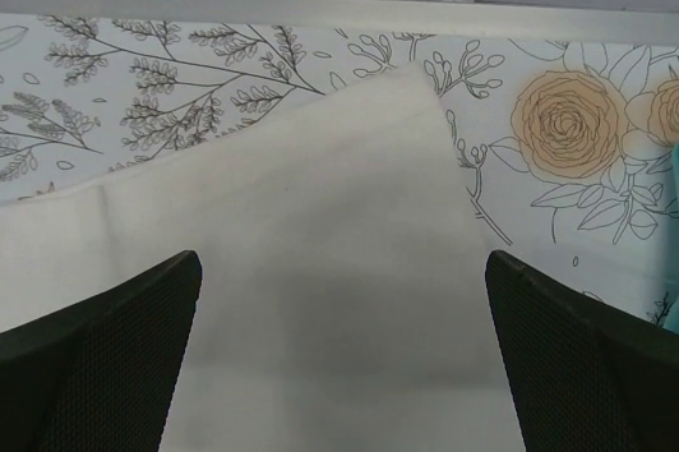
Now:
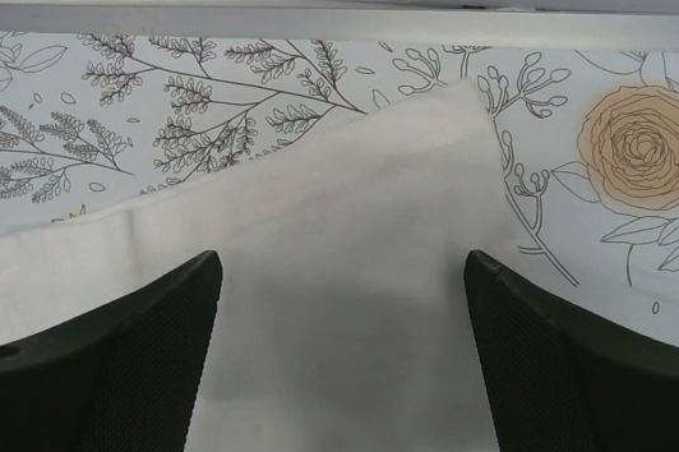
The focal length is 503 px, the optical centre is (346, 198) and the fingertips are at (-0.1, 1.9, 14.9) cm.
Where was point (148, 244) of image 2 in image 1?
[121, 217]
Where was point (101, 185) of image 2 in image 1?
[69, 163]
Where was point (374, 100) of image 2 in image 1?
[331, 82]
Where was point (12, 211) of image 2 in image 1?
out of view
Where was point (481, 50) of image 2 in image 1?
[427, 37]
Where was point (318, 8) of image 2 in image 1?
out of view
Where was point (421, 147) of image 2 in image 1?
[376, 124]
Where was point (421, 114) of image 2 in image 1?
[376, 94]
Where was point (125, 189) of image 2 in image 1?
[94, 167]
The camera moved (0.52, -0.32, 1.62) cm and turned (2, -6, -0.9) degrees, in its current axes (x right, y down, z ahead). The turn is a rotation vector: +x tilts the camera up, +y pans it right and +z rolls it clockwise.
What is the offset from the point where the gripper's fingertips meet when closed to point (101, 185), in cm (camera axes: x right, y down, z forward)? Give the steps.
Match in image 1: (69, 163)
Lens distortion: small
With the camera's turn undone = (69, 163) rotated by (-2, 6, 0.9) degrees = (135, 178)
Parallax in x = 135 - 101 = 34 px
Pixels from centre = 135 - 346 = -211 px
Depth = (focal length * move right - pixels from centre * move ahead) / parallax = (503 * 0.52 - (-211) * 1.62) / 34 = (261.56 - (-341.82)) / 34 = 603.38 / 34 = 17.7 cm
Right of the camera = (x - centre x) * depth / focal length = (101 - 346) * 17.7 / 503 = -8.6 cm
Down from the camera = (y - centre y) * depth / focal length = (185 - 198) * 17.7 / 503 = -0.5 cm
From the fingertips = (right, down, depth) - fingertips = (-8.6, -0.5, 17.7) - (-0.1, 1.9, 14.9) = (-8.5, -2.4, 2.8) cm
If I closed now, would that point be between the fingertips? no
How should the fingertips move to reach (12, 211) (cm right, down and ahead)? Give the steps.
Match in image 1: out of view, so can't triangulate
Depth by eye ~ 18.4 cm
Right of the camera ~ -12.4 cm
Down from the camera ~ 0.5 cm
From the fingertips = (right, down, depth) - fingertips = (-12.4, 0.5, 18.4) - (-0.1, 1.9, 14.9) = (-12.3, -1.4, 3.5) cm
If I closed now, would that point be between the fingertips? no
